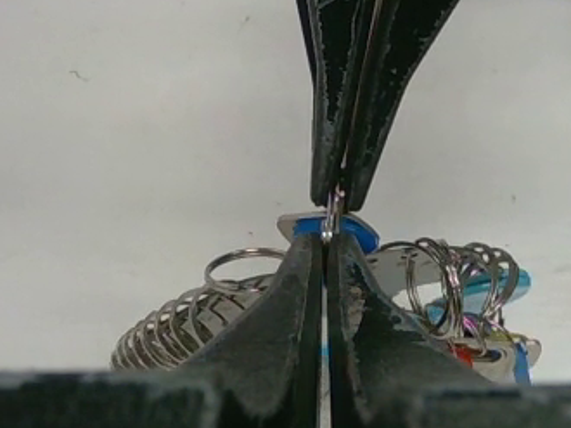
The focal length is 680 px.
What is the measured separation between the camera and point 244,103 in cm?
38.7

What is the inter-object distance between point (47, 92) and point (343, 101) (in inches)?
13.10

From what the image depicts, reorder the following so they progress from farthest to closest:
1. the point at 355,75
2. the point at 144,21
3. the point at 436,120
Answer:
the point at 144,21 → the point at 436,120 → the point at 355,75

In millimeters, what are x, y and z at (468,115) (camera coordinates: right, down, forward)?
(98, -53, 352)

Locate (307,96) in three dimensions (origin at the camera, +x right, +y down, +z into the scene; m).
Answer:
(0.013, -0.067, 0.382)

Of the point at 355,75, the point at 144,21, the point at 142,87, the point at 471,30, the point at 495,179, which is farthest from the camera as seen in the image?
the point at 144,21

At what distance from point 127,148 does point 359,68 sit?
0.275 metres

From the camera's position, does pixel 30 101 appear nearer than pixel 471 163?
No

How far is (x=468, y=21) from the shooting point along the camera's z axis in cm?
38.8

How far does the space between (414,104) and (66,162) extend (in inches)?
7.79

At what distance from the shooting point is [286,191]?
350 millimetres

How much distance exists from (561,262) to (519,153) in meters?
0.063

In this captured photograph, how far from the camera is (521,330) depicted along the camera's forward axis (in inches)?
11.31

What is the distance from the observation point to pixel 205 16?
0.435 m

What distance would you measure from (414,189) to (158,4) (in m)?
0.229

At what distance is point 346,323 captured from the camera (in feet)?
0.311

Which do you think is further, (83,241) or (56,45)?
(56,45)

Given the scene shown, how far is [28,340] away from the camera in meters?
0.334

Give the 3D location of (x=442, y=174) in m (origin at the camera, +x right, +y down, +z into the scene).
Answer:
(0.079, -0.020, 0.336)

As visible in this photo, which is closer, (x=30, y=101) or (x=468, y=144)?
(x=468, y=144)

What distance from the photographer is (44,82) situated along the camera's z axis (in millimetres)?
430

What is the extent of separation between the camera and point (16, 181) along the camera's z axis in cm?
39.0

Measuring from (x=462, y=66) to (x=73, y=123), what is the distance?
229mm
